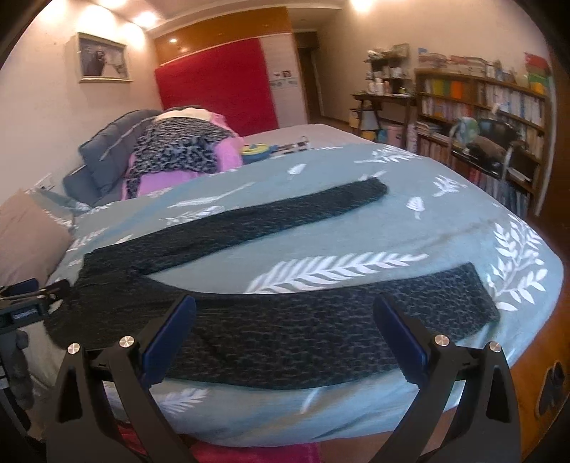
<question>Give me the direct distance from point 434,165 to point 174,60.
A. 86 inches
B. 504 inches
C. 280 inches
D. 155 inches</question>
<answer>D. 155 inches</answer>
<question>How far is point 252,414 from me, looking through this camera?
A. 28 inches
B. 7 inches
C. 14 inches
D. 56 inches</question>
<answer>B. 7 inches</answer>
<question>Is point 344,336 more than 4 inches from where the picture was taken?
A. No
B. Yes</question>
<answer>B. Yes</answer>
<question>What is the range offset of point 174,60 behind point 425,116?
A. 250 inches
B. 24 inches
C. 52 inches
D. 114 inches</question>
<answer>B. 24 inches</answer>
<question>From where this photo was taken, how far away is point 316,190?
A. 51 inches
B. 24 inches</question>
<answer>B. 24 inches</answer>
